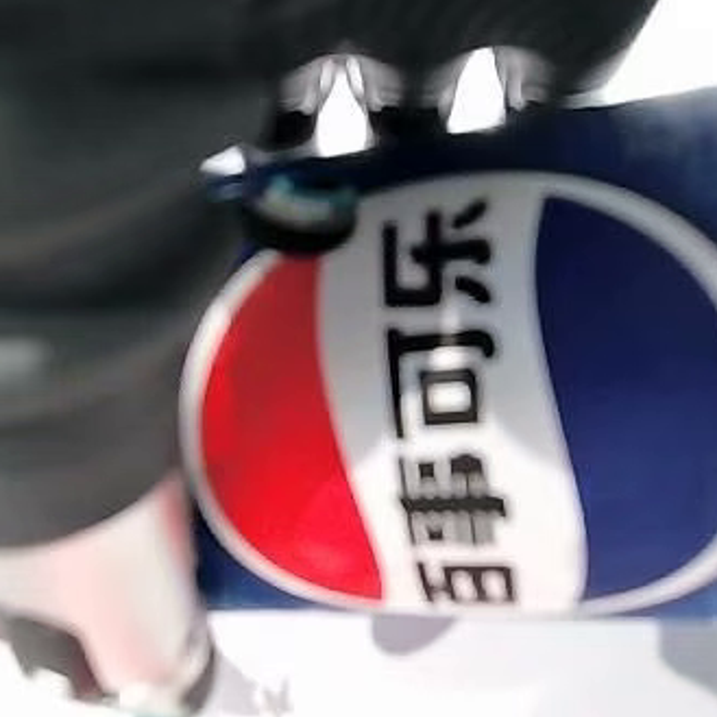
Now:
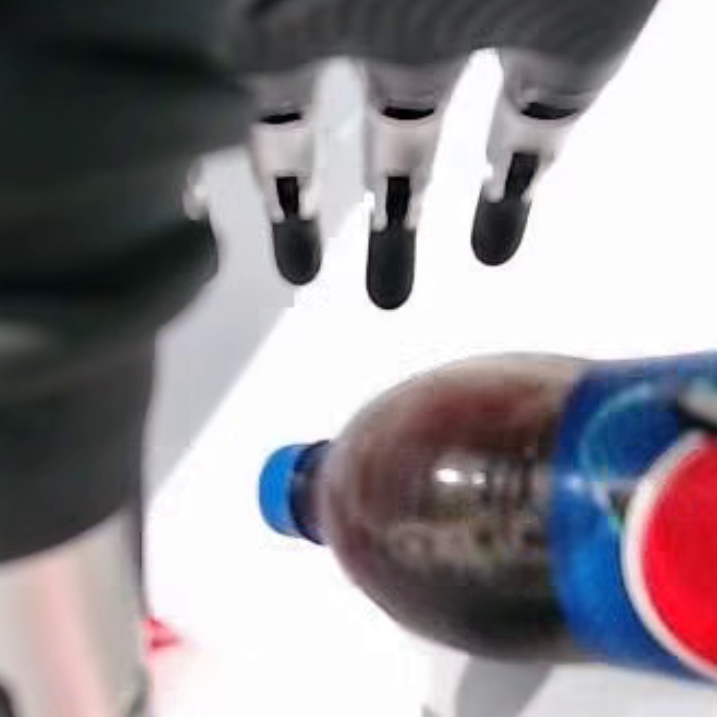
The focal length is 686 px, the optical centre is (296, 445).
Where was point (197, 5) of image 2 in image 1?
on the gripper
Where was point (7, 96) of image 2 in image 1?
on the gripper
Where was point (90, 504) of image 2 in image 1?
on the gripper
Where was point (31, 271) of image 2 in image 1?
on the gripper
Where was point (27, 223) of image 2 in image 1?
on the gripper
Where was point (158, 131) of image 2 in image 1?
on the gripper
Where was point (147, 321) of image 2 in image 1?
on the gripper
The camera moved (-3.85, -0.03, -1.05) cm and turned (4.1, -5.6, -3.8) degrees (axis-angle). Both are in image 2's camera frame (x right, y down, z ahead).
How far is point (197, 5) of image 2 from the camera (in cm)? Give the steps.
Same point in image 1: it moves with the camera, so can't triangulate
Depth by eye ≈ 4.9 cm
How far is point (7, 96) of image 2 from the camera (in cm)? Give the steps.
Same point in image 1: it moves with the camera, so can't triangulate
Depth by eye ≈ 4.3 cm
